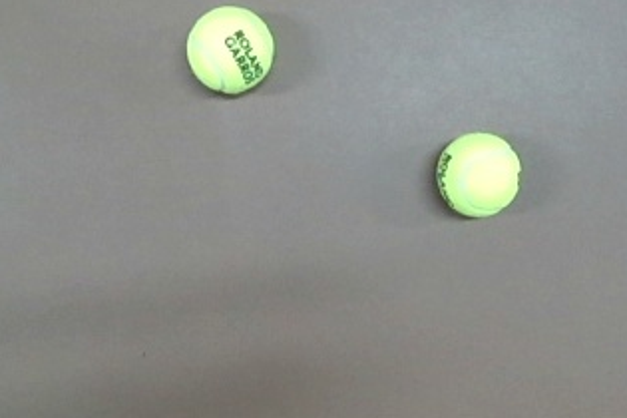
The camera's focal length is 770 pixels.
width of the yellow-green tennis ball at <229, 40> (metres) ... 0.067
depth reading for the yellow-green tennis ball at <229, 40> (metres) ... 0.594
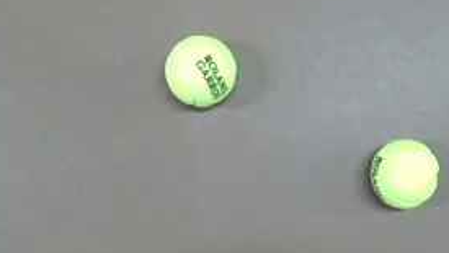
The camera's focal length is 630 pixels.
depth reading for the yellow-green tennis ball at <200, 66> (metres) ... 0.593
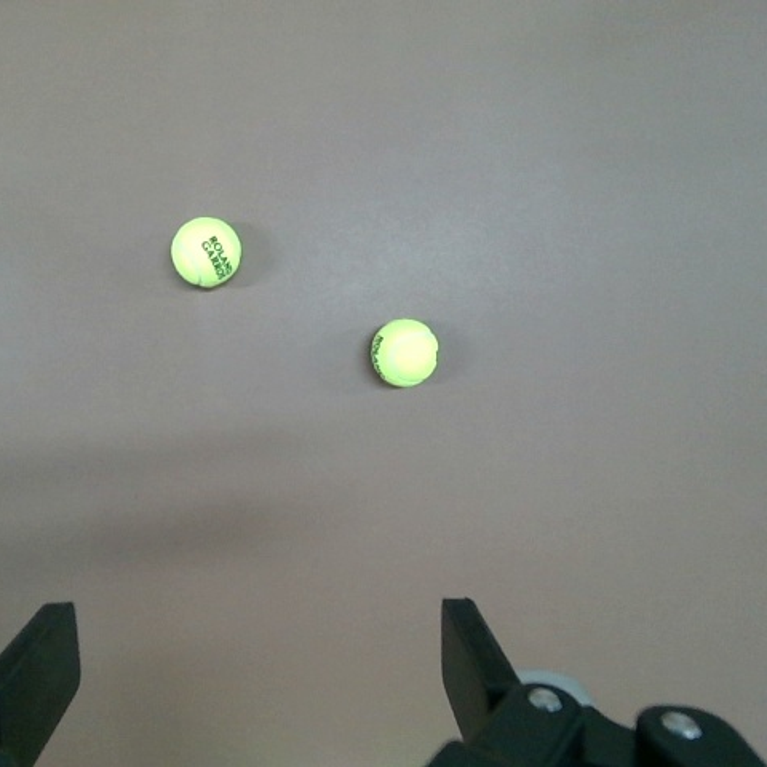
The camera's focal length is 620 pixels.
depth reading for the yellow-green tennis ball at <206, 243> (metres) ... 0.595
